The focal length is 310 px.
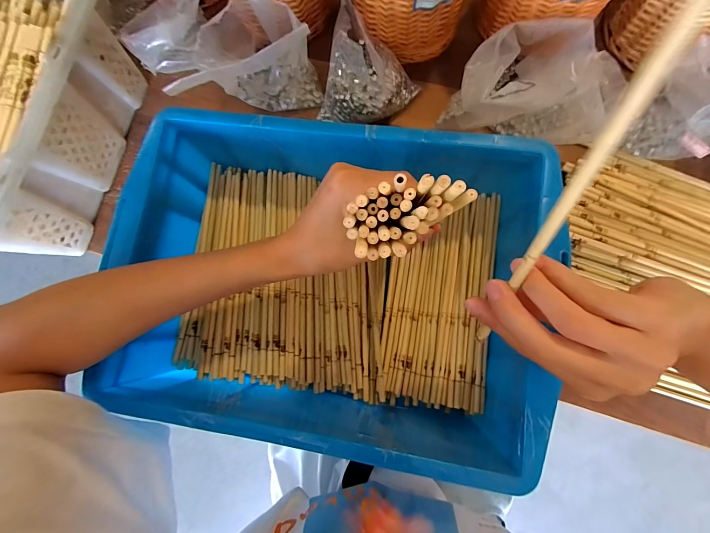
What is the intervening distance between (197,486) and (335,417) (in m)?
1.20

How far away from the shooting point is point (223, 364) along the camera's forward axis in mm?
357

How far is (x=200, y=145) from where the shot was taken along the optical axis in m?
0.38

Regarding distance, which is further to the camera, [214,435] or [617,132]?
[214,435]

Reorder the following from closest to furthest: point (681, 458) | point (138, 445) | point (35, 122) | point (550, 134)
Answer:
point (138, 445) < point (35, 122) < point (550, 134) < point (681, 458)

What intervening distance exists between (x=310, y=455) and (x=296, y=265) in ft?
1.17

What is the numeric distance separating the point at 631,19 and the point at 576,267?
328 millimetres

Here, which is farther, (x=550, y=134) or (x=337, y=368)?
(x=550, y=134)

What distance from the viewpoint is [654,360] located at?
172 mm

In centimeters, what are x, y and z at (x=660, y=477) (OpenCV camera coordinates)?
(104.5, 72.2, 109.0)

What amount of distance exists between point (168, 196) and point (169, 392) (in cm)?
20.6

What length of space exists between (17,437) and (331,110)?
44.9 cm

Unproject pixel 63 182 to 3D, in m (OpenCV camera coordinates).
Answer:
(-0.379, -0.109, 0.404)

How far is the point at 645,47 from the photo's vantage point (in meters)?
0.41

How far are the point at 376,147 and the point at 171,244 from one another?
25.1 cm

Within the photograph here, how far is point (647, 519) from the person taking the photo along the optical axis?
3.486ft

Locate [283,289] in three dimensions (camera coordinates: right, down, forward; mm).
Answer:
(-85, 28, 373)

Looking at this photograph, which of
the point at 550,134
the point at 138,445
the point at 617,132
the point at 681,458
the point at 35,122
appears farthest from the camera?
the point at 681,458

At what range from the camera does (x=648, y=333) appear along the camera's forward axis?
17.0cm

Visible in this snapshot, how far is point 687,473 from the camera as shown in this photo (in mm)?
1058

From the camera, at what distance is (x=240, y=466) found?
121.3 centimetres

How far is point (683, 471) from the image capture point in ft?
3.49

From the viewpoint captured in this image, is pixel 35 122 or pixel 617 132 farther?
pixel 35 122
